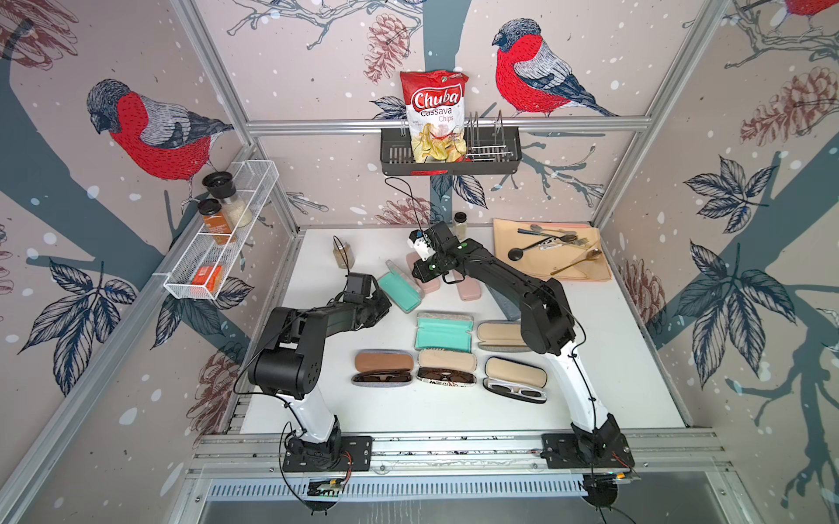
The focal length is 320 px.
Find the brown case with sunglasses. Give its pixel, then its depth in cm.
(377, 367), 89.4 cm
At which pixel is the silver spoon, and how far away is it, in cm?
(534, 227), 120.9 cm
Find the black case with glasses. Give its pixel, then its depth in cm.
(509, 378), 84.7 cm
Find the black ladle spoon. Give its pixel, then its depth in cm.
(515, 253), 114.0 cm
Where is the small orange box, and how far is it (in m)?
(210, 277), 0.649 m
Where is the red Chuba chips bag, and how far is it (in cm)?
(435, 100), 83.0 cm
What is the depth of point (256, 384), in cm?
49.0
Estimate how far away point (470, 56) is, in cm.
84.9
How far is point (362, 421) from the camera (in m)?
0.813
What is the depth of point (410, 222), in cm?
126.7
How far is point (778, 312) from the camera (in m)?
0.628
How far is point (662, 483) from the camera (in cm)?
71.6
